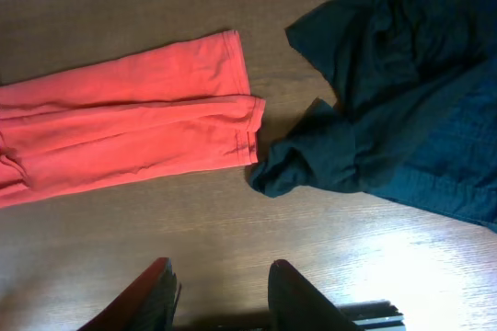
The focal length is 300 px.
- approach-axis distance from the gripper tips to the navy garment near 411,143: 243 mm
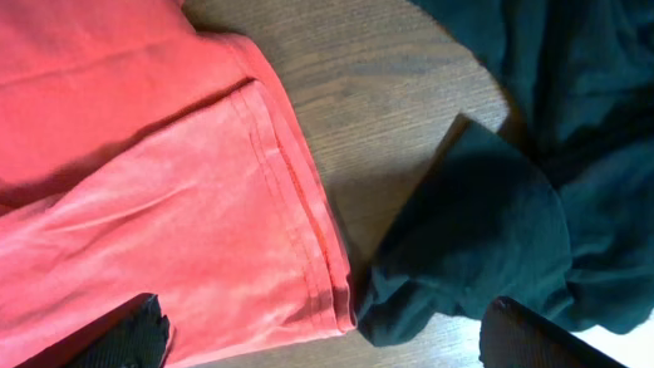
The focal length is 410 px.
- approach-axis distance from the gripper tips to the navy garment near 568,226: 101 mm
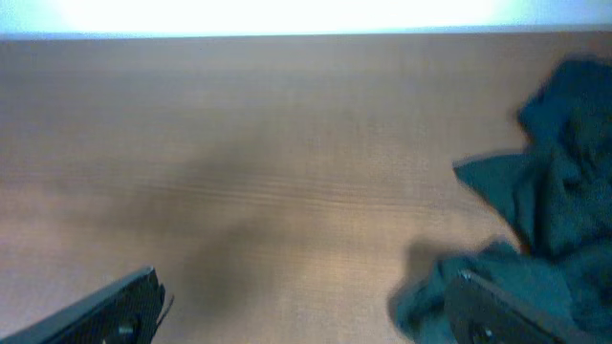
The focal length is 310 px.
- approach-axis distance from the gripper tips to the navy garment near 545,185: 221 mm
